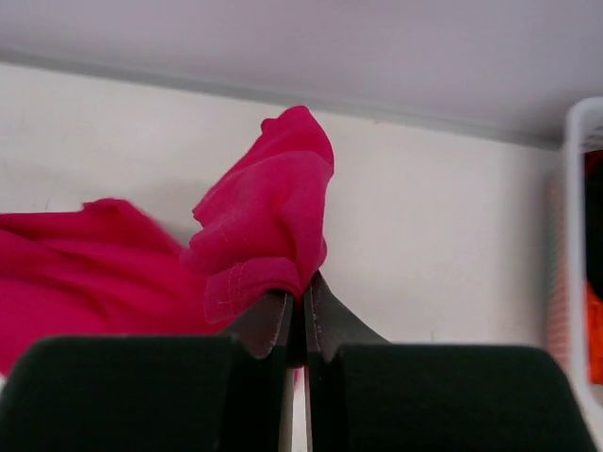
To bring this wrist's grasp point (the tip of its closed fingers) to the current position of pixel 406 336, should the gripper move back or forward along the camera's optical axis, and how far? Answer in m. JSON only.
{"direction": "forward", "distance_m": 0.293}

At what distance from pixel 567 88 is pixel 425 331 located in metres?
0.350

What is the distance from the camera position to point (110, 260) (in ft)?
1.380

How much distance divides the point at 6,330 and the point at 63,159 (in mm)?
264

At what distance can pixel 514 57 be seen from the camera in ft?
1.406

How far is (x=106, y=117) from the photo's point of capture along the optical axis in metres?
0.568

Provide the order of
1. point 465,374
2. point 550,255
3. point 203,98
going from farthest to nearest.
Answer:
point 203,98, point 550,255, point 465,374

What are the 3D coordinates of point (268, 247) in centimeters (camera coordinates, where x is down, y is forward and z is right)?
(0.6, 14.0, -1.3)

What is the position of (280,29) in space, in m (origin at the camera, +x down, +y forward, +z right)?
(-0.256, 0.464, -0.028)

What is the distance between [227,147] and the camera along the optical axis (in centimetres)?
54.0

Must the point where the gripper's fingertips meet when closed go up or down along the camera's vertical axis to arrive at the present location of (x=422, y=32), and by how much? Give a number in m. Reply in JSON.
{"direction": "up", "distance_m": 0.249}

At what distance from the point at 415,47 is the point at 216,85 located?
0.307 m

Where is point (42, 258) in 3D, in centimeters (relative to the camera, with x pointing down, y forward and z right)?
(3.2, 41.7, -29.8)

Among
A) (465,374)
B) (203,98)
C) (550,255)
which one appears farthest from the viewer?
(203,98)

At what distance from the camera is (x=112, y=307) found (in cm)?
40.8

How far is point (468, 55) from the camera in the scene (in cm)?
43.9

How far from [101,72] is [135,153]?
7.24 inches

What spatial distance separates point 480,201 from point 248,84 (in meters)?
0.383

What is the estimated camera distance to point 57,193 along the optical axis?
0.524m

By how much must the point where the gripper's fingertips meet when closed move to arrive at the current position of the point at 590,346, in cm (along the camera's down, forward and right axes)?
(9.1, 19.3, 27.2)

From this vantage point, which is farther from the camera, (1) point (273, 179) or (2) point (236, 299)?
(1) point (273, 179)

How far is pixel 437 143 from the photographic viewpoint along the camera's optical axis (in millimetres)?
532

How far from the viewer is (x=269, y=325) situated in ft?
0.278

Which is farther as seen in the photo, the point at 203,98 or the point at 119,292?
the point at 203,98

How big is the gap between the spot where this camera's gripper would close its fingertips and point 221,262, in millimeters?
32

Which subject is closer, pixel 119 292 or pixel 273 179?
pixel 273 179

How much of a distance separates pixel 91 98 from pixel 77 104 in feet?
0.079
